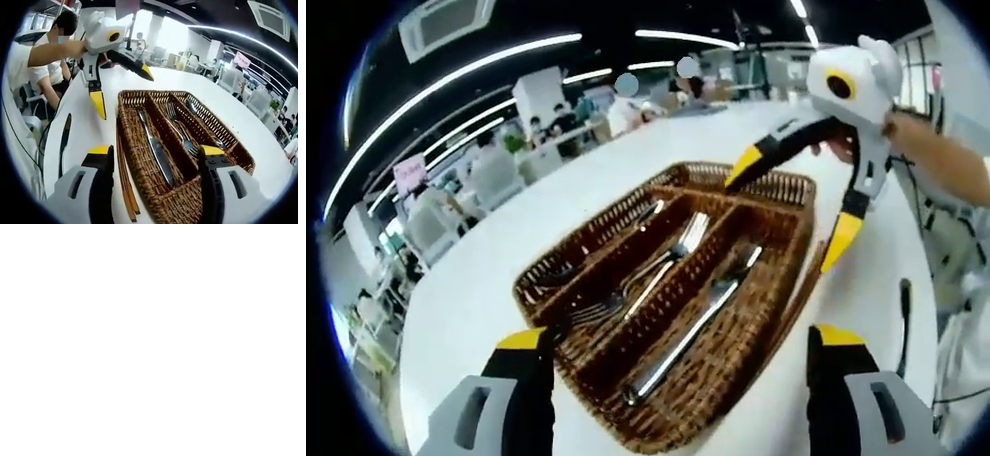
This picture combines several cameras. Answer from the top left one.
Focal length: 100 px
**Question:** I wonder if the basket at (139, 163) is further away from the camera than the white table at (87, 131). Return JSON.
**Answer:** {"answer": false}

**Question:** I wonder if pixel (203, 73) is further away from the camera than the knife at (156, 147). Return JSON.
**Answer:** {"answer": true}

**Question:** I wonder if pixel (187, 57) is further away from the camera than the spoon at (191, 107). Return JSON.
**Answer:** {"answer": true}

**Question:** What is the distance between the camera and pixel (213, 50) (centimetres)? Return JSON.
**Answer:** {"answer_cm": 318.6}

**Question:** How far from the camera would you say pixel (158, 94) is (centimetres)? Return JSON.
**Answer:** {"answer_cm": 30.2}

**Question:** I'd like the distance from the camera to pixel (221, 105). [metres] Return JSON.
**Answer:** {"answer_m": 0.462}

